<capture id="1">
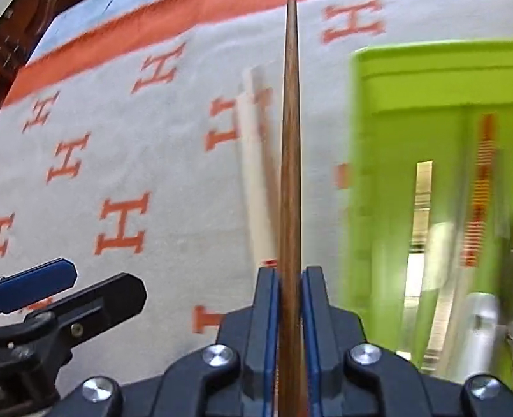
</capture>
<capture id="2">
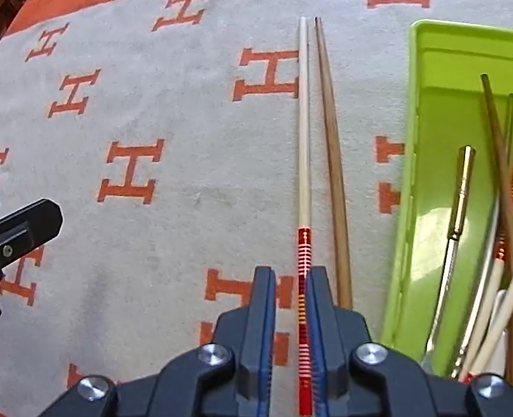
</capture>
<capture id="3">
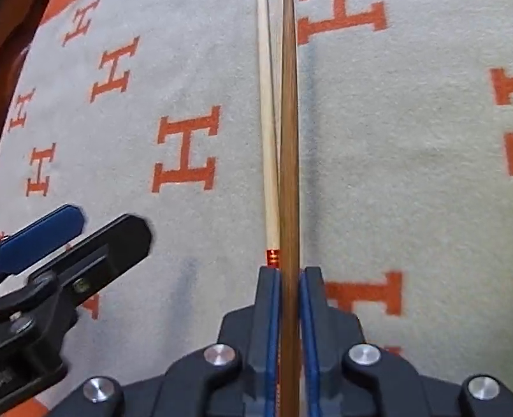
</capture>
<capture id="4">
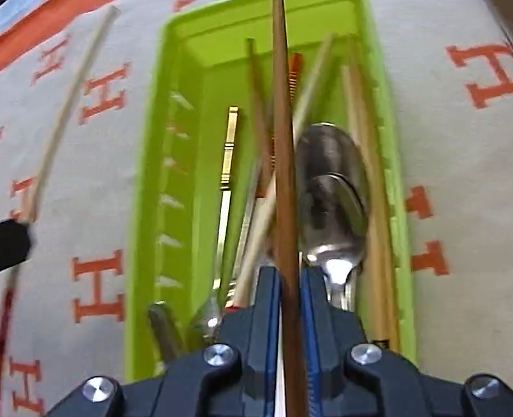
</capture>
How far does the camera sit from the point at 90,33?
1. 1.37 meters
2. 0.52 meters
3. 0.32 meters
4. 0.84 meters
3.
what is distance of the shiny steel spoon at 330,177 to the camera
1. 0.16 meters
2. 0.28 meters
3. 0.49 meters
1.
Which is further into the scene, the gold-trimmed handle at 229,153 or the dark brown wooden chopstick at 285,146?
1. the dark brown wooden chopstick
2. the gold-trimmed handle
2.
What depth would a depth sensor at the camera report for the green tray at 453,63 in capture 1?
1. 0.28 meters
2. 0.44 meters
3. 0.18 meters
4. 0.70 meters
3.
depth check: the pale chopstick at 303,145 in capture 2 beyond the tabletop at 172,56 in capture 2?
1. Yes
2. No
2.
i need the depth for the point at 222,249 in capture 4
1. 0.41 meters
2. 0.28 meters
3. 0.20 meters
3.
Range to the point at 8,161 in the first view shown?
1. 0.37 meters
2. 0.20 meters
1.
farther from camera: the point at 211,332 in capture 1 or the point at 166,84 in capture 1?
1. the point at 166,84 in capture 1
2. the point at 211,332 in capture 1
1.
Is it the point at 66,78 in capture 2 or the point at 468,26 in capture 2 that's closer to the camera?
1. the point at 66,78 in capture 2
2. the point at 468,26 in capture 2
2.
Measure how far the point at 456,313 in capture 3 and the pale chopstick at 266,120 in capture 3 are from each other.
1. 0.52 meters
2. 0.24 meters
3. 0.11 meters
3.
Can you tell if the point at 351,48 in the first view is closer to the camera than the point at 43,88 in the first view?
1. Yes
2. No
1.
